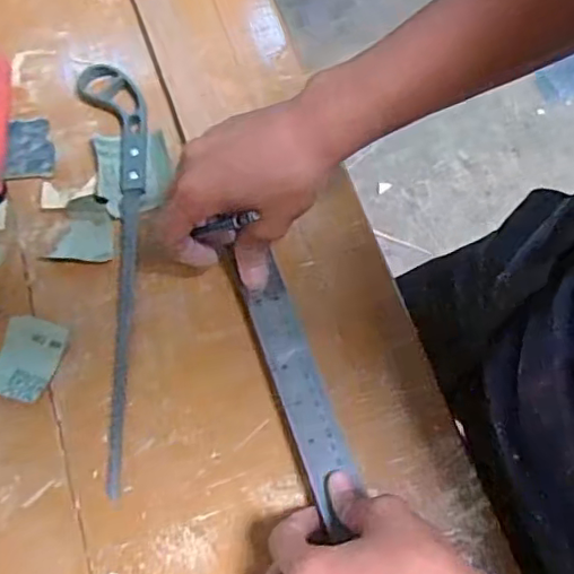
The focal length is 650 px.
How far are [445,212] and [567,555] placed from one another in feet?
3.606

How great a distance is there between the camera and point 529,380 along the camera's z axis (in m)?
0.358

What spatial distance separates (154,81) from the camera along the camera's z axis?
0.539 meters

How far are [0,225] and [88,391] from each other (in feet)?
0.466

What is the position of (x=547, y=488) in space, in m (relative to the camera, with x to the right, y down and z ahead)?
(0.143, 0.110, 0.346)

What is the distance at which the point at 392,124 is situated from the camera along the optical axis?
37.7 centimetres

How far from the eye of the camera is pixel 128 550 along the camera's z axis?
0.420 meters

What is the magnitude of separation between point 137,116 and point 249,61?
0.105 metres

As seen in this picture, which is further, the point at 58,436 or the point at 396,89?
the point at 58,436

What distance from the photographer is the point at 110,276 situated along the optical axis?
0.480 m

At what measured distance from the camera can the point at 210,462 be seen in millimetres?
436

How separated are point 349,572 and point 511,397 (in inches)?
5.61

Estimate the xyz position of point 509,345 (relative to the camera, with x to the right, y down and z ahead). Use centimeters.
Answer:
(13.7, 3.6, 39.0)

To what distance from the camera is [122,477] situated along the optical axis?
43.5 cm

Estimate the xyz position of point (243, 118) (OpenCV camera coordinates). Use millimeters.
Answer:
(-26, -106, 411)

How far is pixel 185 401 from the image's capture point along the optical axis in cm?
45.1

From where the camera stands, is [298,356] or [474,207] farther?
[474,207]

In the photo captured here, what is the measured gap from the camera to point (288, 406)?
0.425 meters

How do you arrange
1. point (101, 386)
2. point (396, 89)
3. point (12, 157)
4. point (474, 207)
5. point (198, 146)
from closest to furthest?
point (396, 89) < point (198, 146) < point (101, 386) < point (12, 157) < point (474, 207)

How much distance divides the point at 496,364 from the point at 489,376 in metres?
0.014

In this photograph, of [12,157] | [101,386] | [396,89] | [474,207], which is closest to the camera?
[396,89]

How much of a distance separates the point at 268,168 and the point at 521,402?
0.202 m

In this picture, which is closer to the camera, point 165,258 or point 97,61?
point 165,258
